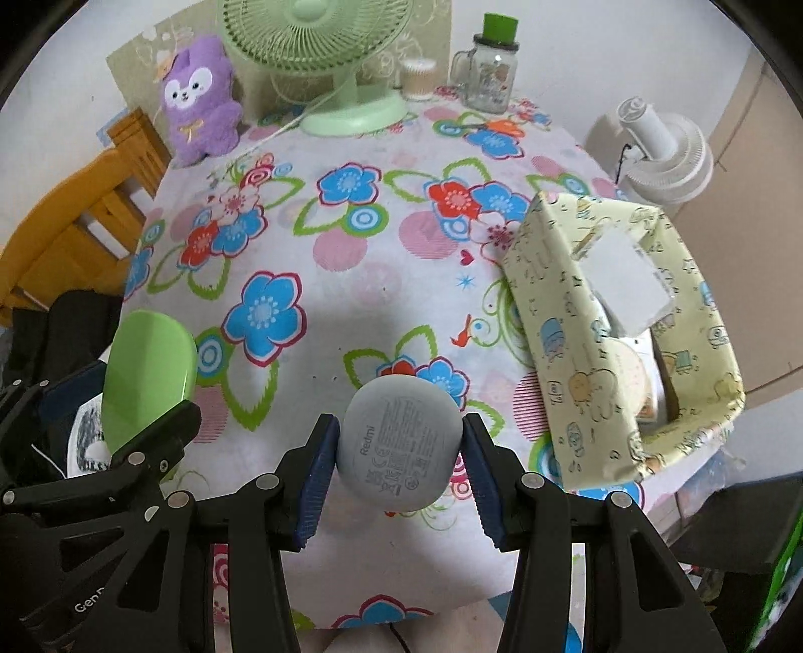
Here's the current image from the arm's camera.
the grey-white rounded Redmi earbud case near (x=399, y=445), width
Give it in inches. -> 1.7in
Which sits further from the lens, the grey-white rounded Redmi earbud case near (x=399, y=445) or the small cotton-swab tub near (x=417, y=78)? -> the small cotton-swab tub
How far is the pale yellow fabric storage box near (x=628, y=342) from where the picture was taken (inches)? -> 8.5in
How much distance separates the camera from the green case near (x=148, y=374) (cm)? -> 11.5cm
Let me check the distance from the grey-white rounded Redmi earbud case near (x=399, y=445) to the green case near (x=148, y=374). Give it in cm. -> 12.5cm
